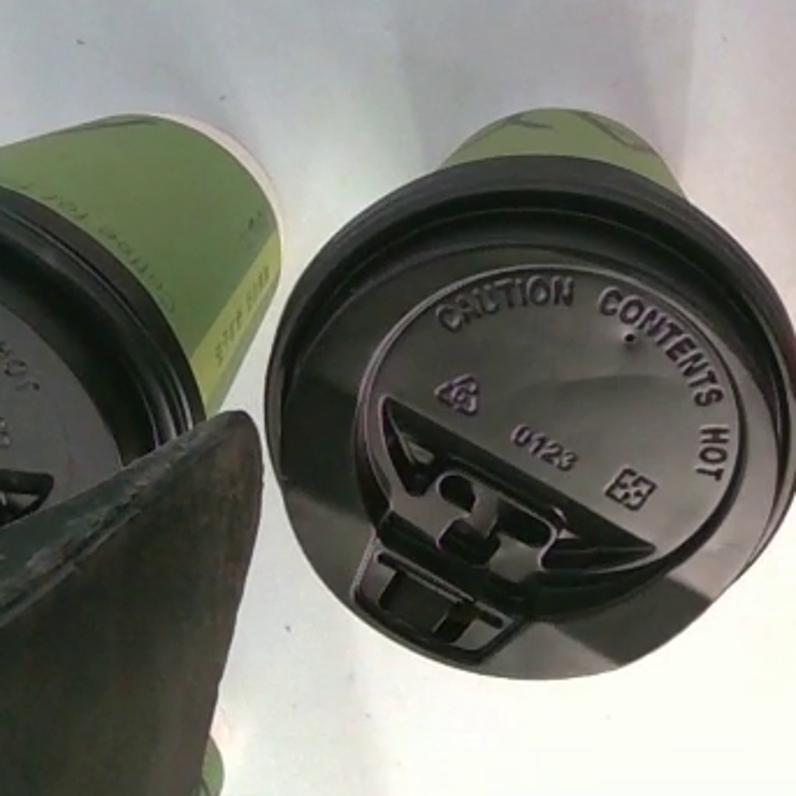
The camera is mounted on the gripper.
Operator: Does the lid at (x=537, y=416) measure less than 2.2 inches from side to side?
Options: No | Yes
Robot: No
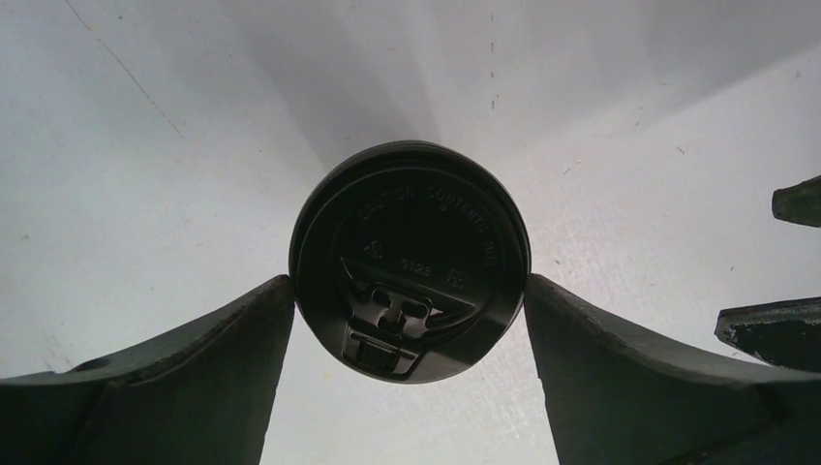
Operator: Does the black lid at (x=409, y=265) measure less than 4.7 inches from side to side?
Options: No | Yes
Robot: Yes
